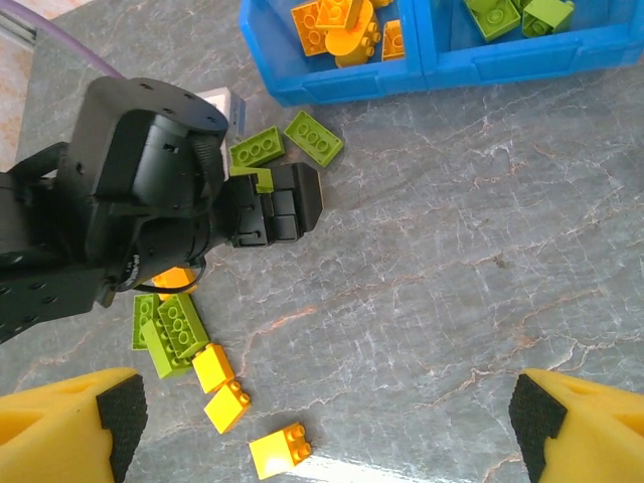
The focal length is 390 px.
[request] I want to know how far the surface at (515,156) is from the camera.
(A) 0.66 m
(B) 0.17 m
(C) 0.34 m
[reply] (C) 0.34 m
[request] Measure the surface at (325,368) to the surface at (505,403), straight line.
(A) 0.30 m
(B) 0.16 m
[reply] (B) 0.16 m
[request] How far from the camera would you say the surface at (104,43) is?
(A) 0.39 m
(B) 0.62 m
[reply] (B) 0.62 m
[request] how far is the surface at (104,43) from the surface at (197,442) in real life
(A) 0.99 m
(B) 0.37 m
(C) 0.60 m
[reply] (C) 0.60 m
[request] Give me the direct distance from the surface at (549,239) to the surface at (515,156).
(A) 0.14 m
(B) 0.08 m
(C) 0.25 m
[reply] (B) 0.08 m
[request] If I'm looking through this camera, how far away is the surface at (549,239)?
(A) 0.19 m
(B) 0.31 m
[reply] (B) 0.31 m
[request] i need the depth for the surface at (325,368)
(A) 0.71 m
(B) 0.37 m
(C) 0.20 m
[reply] (B) 0.37 m
